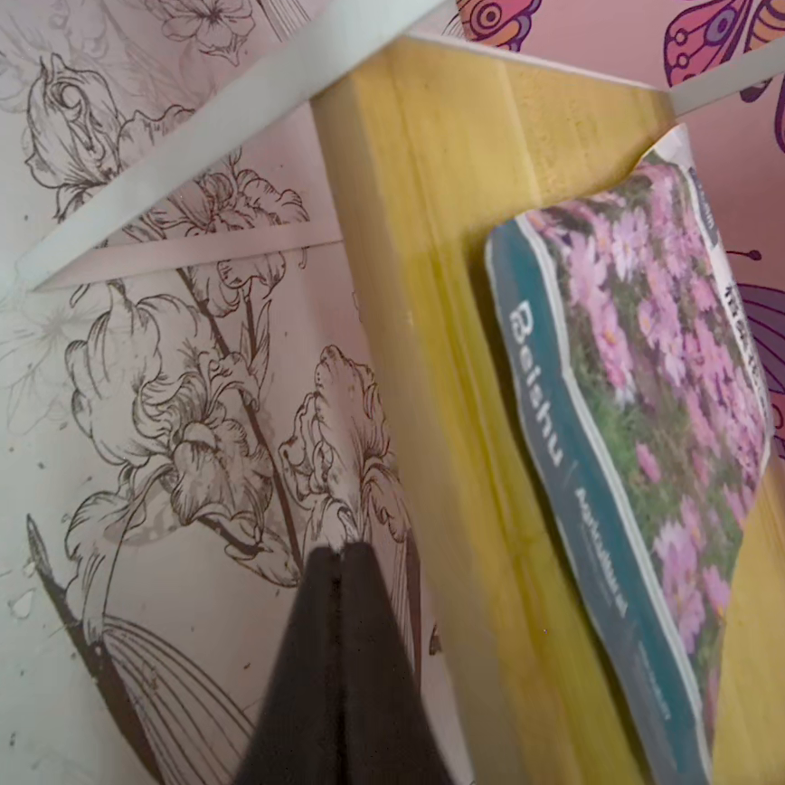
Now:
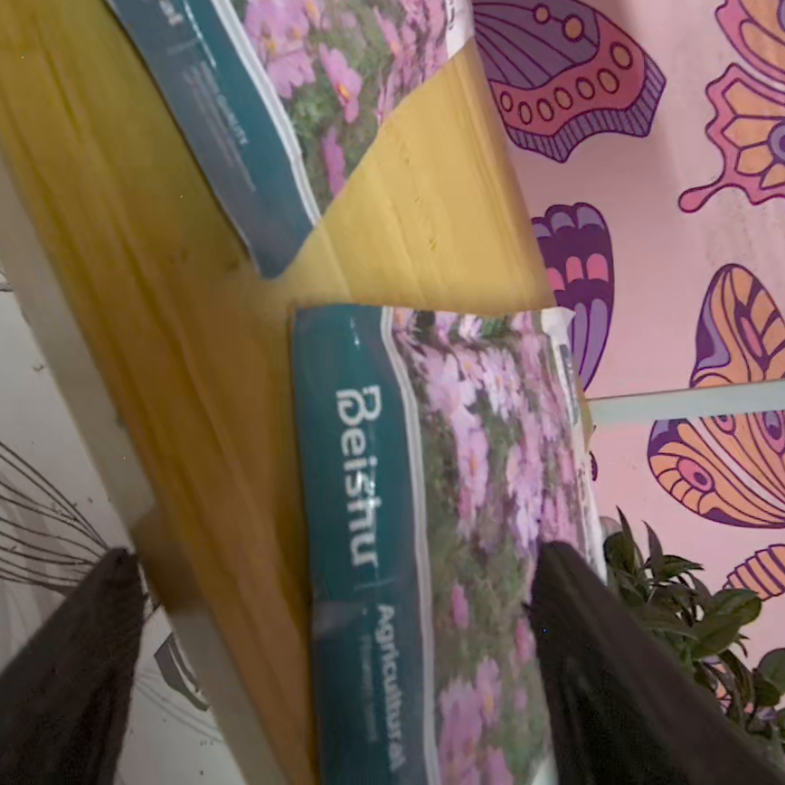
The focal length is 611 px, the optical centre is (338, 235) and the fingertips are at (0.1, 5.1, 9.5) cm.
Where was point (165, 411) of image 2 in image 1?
out of view
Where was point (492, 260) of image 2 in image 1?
out of view
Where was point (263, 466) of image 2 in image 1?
out of view
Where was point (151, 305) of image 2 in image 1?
out of view
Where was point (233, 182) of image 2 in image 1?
[663, 763]
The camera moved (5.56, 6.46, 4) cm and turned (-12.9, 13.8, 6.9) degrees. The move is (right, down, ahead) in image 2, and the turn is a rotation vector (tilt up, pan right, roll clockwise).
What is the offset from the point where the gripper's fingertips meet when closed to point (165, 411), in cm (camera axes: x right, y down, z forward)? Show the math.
In image 1: out of view, so can't triangulate
Depth: about 8.7 cm
Right of the camera = (x - centre x) * depth / focal length = (165 - 338) * 8.7 / 611 = -2.5 cm
Down from the camera = (y - centre y) * depth / focal length = (411 - 235) * 8.7 / 611 = 2.5 cm
Offset = (right, down, depth) - fingertips = (-2.5, 2.5, 8.7) - (0.1, 5.1, 9.5) = (-2.6, -2.6, -0.8) cm
Would closing now pinch that exact spot? no
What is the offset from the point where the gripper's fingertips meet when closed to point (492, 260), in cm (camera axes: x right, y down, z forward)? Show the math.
In image 1: out of view, so can't triangulate
Depth: about 20.5 cm
Right of the camera = (x - centre x) * depth / focal length = (492 - 338) * 20.5 / 611 = 5.2 cm
Down from the camera = (y - centre y) * depth / focal length = (260 - 235) * 20.5 / 611 = 0.8 cm
Offset = (right, down, depth) - fingertips = (5.2, 0.8, 20.5) - (0.1, 5.1, 9.5) = (5.1, -4.3, 11.0) cm
Would closing now pinch that exact spot? no
